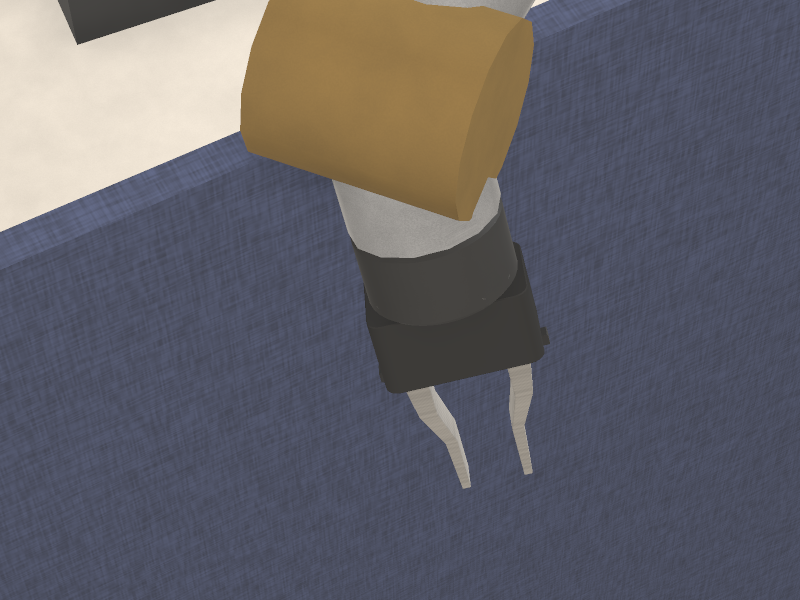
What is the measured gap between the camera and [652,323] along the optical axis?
1.393 meters

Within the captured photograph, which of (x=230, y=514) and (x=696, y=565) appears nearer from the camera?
(x=230, y=514)

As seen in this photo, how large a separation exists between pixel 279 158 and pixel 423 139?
82 millimetres

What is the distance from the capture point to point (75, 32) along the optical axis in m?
1.493

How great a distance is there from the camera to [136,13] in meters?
1.502

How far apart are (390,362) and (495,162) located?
113mm

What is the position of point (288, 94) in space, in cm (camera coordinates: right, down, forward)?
(-4.9, -9.1, 98.9)

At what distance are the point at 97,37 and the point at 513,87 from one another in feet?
1.807

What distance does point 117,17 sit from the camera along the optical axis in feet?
4.914

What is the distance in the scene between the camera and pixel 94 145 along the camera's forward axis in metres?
1.456

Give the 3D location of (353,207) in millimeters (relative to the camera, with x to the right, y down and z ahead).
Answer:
(-22, -43, 1032)

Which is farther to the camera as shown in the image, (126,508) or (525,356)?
(126,508)

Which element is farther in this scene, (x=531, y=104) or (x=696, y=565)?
(x=696, y=565)

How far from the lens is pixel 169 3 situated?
1507 mm

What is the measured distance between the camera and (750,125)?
1.265 metres

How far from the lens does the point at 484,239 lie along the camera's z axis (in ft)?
3.412

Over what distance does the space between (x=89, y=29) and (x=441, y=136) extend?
1.910ft

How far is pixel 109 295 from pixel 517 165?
0.233 metres

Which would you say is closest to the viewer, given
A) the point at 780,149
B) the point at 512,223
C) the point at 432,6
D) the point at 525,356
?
the point at 432,6

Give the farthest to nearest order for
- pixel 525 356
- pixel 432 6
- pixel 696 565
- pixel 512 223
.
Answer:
pixel 696 565
pixel 512 223
pixel 525 356
pixel 432 6

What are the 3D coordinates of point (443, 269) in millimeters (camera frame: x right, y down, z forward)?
(20, -14, 1036)

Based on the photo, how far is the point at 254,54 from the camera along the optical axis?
0.989m

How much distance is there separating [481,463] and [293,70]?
49.5cm
